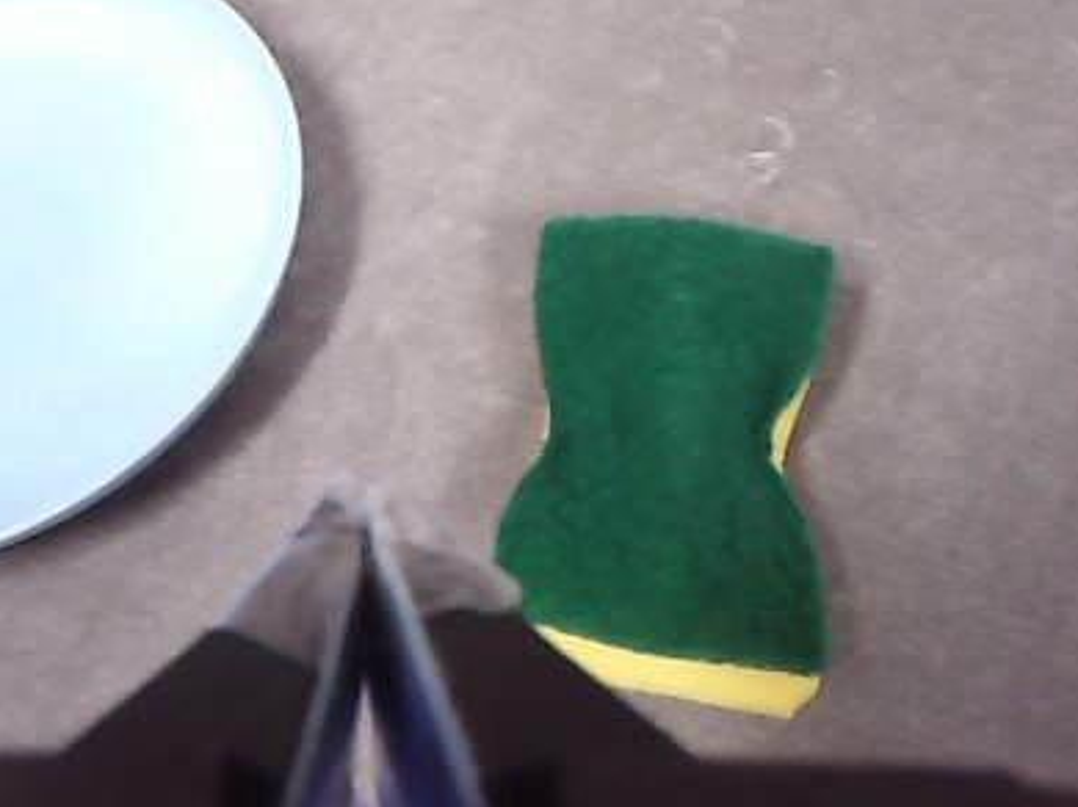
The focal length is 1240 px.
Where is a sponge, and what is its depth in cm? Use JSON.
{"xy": [656, 543], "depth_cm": 25.1}
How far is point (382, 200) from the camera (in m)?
0.349
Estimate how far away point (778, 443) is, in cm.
27.4
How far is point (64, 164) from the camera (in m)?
0.363
